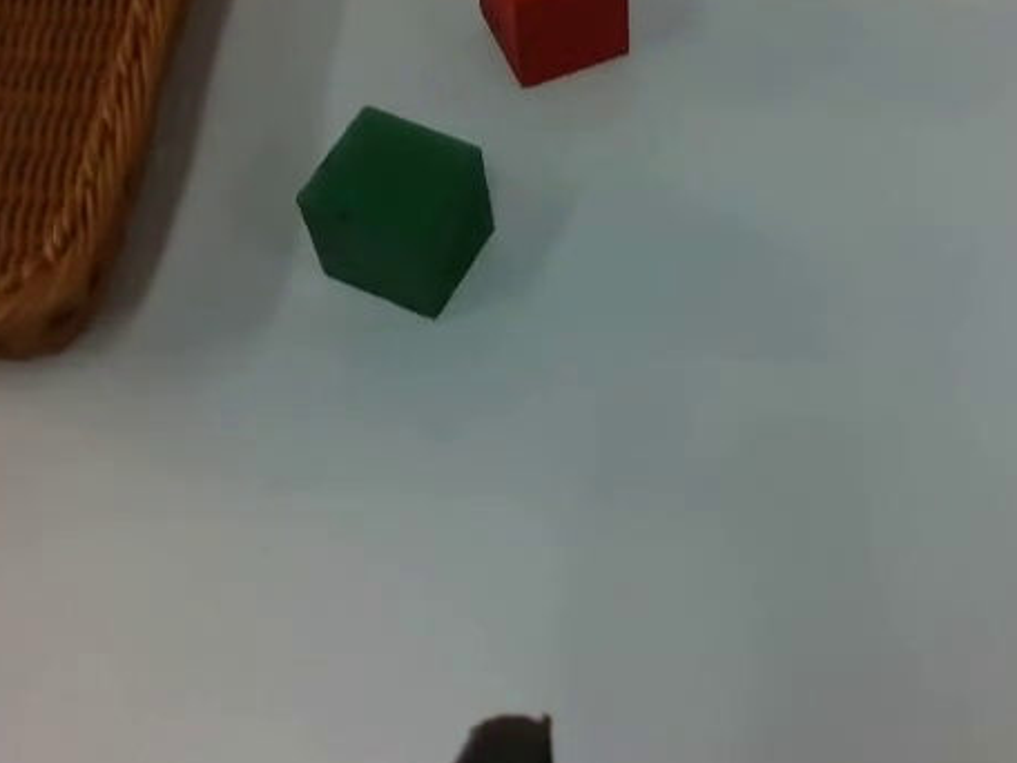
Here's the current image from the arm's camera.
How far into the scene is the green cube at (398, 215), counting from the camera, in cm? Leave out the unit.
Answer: 48.3
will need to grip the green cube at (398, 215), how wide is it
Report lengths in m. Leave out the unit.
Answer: 0.068
